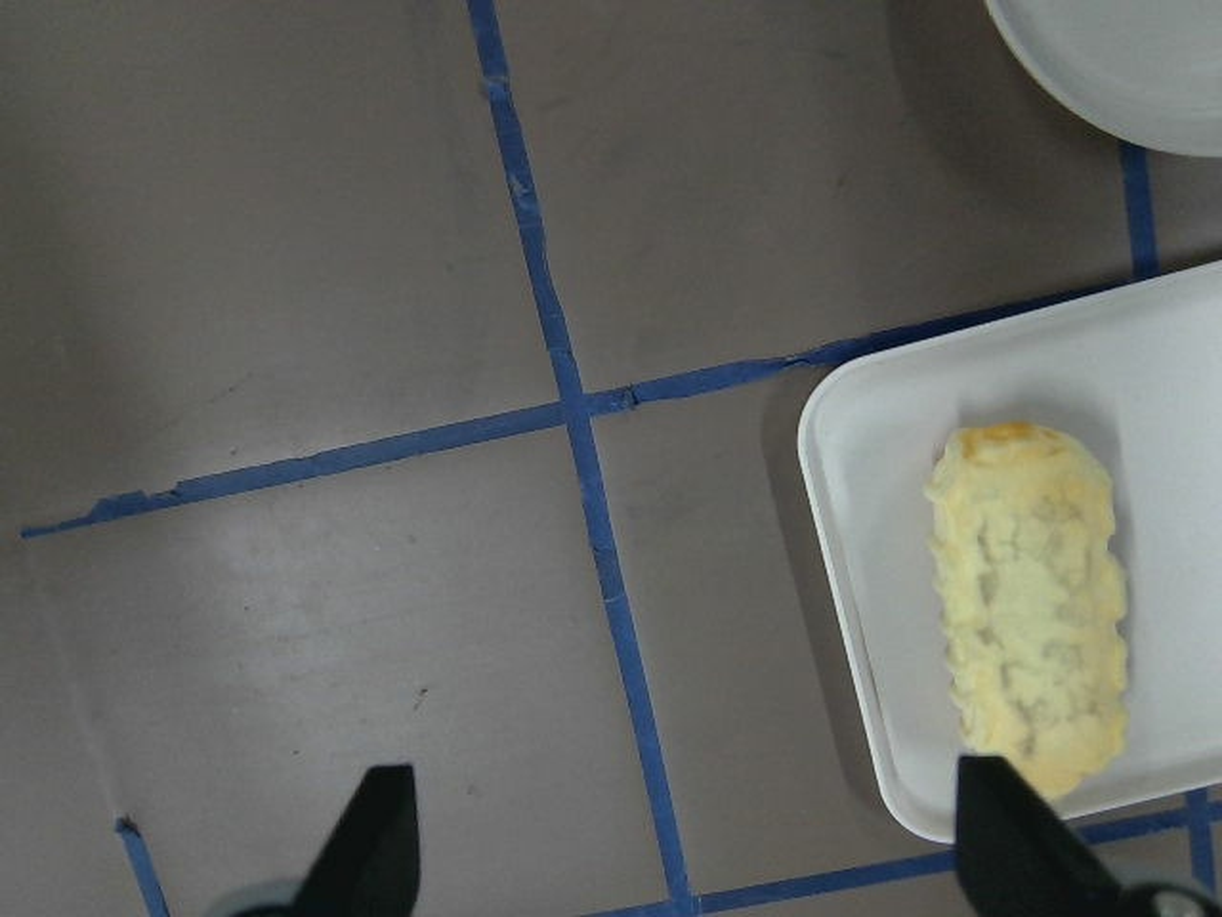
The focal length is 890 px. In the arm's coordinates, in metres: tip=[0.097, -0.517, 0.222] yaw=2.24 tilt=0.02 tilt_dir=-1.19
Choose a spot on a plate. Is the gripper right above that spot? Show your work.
Plate: pixel (1117, 367)
Where the gripper would land: (654, 538)
Offset right in the picture ≈ 0.189 m
Offset up in the picture ≈ 0.068 m
Picture right, in the arm's axes = (cos(yaw), sin(yaw)) = (cos(2.24), sin(2.24)) = (-0.620, 0.784)
Picture up, in the arm's axes = (-sin(yaw), cos(yaw)) = (-0.784, -0.620)
Move = offset right · picture right + offset up · picture up = 0.189 · (-0.620, 0.784) + 0.068 · (-0.784, -0.620) = (-0.170, 0.106) m
Goal = tip + move = (0.097, -0.517) + (-0.170, 0.106) = (-0.073, -0.411) m
Distance to move = √((-0.170)² + 0.106²) = 0.200 m
Lined up (within 0.02 m)? 0.200 ≥ 0.02, so no
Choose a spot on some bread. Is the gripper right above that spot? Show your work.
Bread: pixel (1028, 583)
Where the gripper would land: (654, 538)
Offset right in the picture ≈ 0.140 m
Offset up in the picture ≈ -0.013 m
Picture right, in the arm's axes = (cos(yaw), sin(yaw)) = (cos(2.24), sin(2.24)) = (-0.620, 0.784)
Picture up, in the arm's axes = (-sin(yaw), cos(yaw)) = (-0.784, -0.620)
Move = offset right · picture right + offset up · picture up = 0.140 · (-0.620, 0.784) + (-0.013) · (-0.784, -0.620) = (-0.077, 0.118) m
Goal = tip + move = (0.097, -0.517) + (-0.077, 0.118) = (0.020, -0.399) m
Distance to move = √((-0.077)² + 0.118²) = 0.141 m
Lined up (within 0.02 m)? 0.141 ≥ 0.02, so no
